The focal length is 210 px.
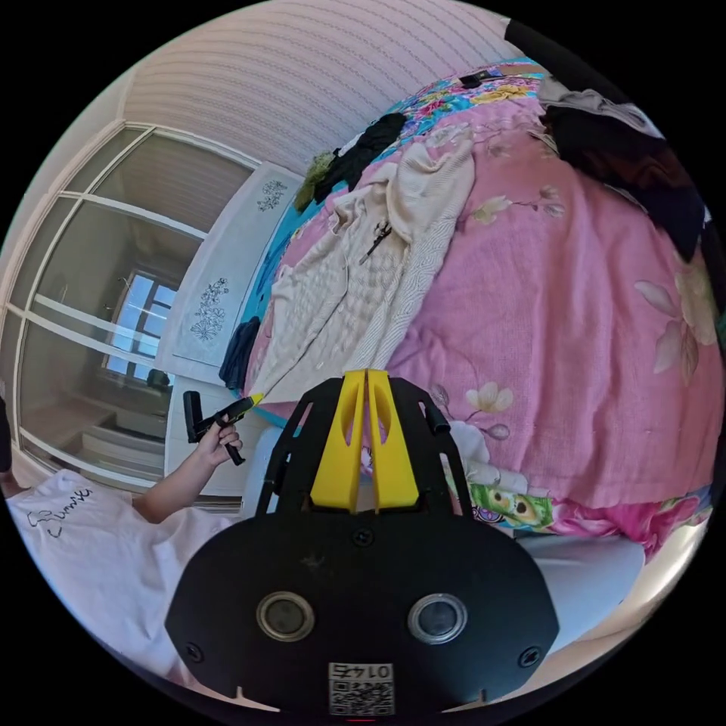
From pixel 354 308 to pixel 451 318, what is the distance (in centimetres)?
17.4

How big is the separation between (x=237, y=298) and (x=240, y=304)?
4.7 cm

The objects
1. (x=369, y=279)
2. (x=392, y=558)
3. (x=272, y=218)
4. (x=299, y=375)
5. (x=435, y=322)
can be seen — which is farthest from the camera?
(x=272, y=218)

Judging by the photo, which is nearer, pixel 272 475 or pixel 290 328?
pixel 272 475

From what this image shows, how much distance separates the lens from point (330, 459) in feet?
0.232

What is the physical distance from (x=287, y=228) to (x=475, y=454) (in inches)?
58.76

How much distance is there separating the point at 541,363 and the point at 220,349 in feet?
4.573

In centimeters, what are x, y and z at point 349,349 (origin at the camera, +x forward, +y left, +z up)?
(32.0, 2.4, 3.6)

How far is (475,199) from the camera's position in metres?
0.207

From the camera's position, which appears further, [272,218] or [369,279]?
[272,218]

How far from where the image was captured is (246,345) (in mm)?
801

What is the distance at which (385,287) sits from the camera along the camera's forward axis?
0.284 metres

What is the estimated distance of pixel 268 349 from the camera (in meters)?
0.567

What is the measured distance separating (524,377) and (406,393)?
12.5 centimetres

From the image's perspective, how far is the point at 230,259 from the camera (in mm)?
1116

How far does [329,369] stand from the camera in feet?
1.117

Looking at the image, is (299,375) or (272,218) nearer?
(299,375)

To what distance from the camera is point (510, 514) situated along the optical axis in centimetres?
14.9

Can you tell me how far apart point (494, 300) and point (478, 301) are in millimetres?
17

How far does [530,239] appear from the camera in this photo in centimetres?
15.0

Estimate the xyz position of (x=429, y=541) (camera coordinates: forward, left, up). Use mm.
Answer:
(42, -16, -43)

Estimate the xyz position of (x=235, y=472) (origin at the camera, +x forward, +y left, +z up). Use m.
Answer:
(1.310, 0.957, -0.733)

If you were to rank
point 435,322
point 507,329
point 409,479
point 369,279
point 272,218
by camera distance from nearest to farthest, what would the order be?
point 409,479 → point 507,329 → point 435,322 → point 369,279 → point 272,218
